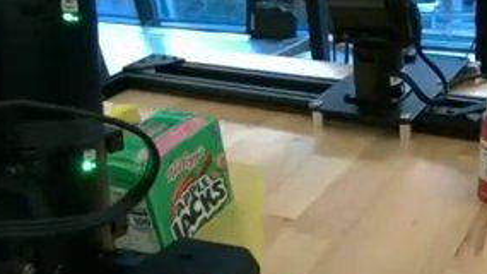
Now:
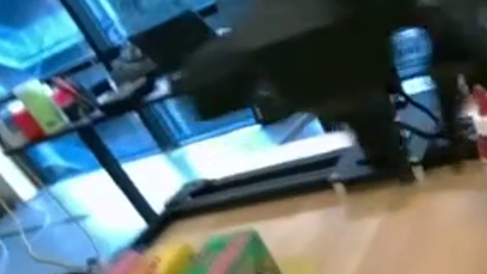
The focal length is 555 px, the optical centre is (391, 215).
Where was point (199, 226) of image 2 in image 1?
[154, 102]
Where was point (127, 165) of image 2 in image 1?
[103, 23]
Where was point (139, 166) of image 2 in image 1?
[112, 28]
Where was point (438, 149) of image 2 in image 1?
[433, 116]
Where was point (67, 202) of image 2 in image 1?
hidden
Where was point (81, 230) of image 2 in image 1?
hidden
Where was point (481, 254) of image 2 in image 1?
[444, 235]
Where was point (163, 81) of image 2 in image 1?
out of view
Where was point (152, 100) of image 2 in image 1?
out of view
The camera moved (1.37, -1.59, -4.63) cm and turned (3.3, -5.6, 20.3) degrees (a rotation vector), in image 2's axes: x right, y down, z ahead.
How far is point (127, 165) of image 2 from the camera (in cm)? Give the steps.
Same point in image 1: (103, 23)
Lens distortion: small
Without the rotation = (103, 23) rotated by (-3.3, 5.6, -20.3) degrees = (131, 161)
Parallax in x = 131 - 127 = 4 px, too small to triangulate
Depth by eye ~ 426.4 cm
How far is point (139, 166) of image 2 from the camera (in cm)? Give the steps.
Same point in image 1: (112, 28)
Lens distortion: small
Without the rotation = (112, 28) rotated by (-3.3, 5.6, -20.3) degrees = (140, 162)
Parallax in y = 162 - 166 = -4 px, too small to triangulate
Depth by eye ~ 426.9 cm
